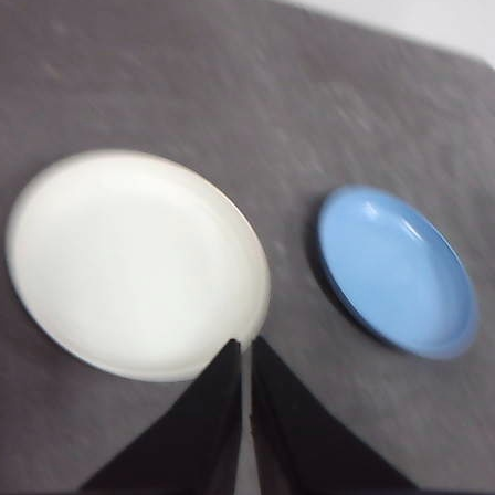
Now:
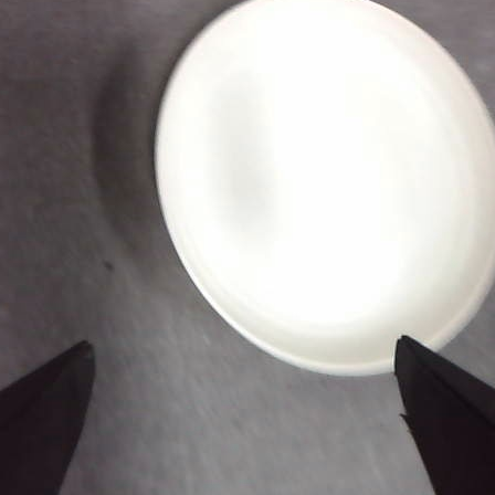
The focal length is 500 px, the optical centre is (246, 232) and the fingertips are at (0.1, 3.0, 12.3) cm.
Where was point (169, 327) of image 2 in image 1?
[12, 365]
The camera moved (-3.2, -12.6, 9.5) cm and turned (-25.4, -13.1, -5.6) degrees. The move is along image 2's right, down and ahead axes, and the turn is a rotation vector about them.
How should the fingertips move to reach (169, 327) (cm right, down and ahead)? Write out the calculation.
In image 1: (12, 365)
Lens distortion: small
With the camera's turn undone = (12, 365) rotated by (25.4, 13.1, 5.6) degrees = (142, 121)
Parallax in y = 121 - 327 = -206 px
Pixels from centre = 121 - 232 = -111 px
Depth = (focal length * move down - pixels from centre * move ahead) / parallax = (500 * (-12.6) - (-111) * 9.5) / (-206) = (-6300 - (-1054.5)) / (-206) = -5245.5 / (-206) = 25.5 cm
Right of the camera = (x - centre x) * depth / focal length = (169 - 246) * 25.5 / 500 = -3.9 cm
Down from the camera = (y - centre y) * depth / focal length = (327 - 232) * 25.5 / 500 = 4.8 cm
From the fingertips = (right, down, depth) - fingertips = (-3.9, 4.8, 25.5) - (0.1, 3.0, 12.3) = (-4.0, 1.8, 13.2) cm
Between the fingers? no
